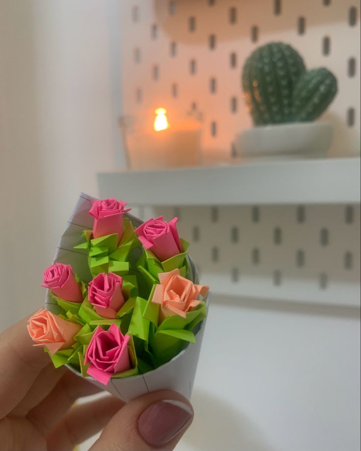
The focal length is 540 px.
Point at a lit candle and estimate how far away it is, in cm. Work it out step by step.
Location: (165, 144)
Edge pixels: (128, 152), (200, 137)
Size in pixels = √((200 - 128)² + (152 - 137)²) = 74 px
Physical size ≈ 6.5 cm
Depth = focal length × physical size / size in pixels = 540 × 6.5 / 74 = 47.4 cm
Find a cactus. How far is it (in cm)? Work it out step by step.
Location: (285, 86)
Edge pixels: (243, 71), (330, 102)
Size in pixels = √((330 - 243)² + (102 - 71)²) = 92 px
Physical size ≈ 7.6 cm
Depth = focal length × physical size / size in pixels = 540 × 7.6 / 92 = 44.6 cm
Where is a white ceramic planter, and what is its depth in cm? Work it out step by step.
Location: (286, 141)
Edge pixels: (235, 144), (331, 138)
Size in pixels = √((331 - 235)² + (144 - 138)²) = 96 px
Physical size ≈ 7.9 cm
Depth = focal length × physical size / size in pixels = 540 × 7.9 / 96 = 44.4 cm
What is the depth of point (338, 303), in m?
0.497
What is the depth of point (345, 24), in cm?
46.8
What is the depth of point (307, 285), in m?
0.505
